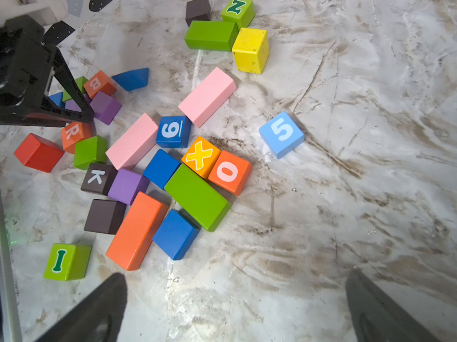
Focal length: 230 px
**Question:** To push the dark brown block at [106, 212] off the nearer of the photo's left and right edges, which side of it do I poke, left or right? Format: JSON
**Answer:** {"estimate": "right"}

**Question:** Trimming the picture from its right side, which would disappear sooner: the dark brown block at [106, 212] or the yellow block at [251, 50]? Format: JSON
**Answer:** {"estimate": "the yellow block"}

**Question:** Zoomed in at the top of this image and scrolling down, which of the yellow block at [251, 50] or the dark brown block at [106, 212] comes into view first? Format: JSON
**Answer:** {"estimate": "the yellow block"}

